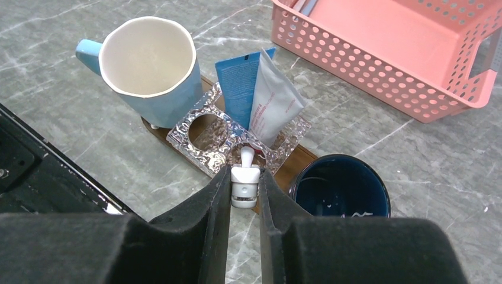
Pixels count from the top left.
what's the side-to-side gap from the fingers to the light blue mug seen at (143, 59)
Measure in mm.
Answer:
Left by 109 mm
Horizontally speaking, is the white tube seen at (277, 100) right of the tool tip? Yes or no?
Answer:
Yes
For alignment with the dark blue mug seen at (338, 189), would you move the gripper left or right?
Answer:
Right
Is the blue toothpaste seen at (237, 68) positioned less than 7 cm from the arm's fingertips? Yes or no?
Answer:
No
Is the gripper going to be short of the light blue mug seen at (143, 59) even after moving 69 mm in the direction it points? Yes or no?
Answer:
Yes
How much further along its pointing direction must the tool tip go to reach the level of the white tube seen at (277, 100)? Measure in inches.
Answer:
2.6 in
